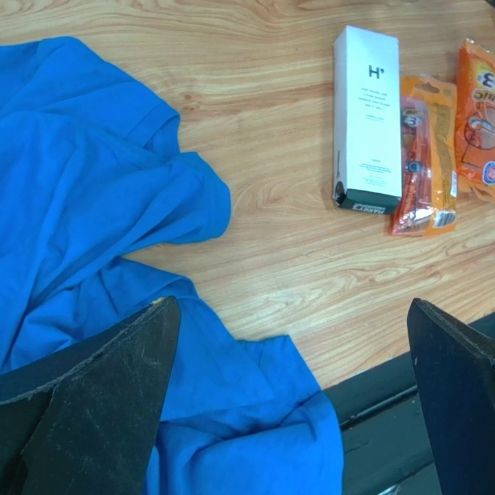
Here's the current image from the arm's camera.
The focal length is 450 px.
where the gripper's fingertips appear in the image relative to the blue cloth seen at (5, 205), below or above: below
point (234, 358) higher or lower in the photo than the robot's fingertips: lower
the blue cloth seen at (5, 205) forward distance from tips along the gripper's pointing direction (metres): 0.136
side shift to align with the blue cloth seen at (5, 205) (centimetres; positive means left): 20.0
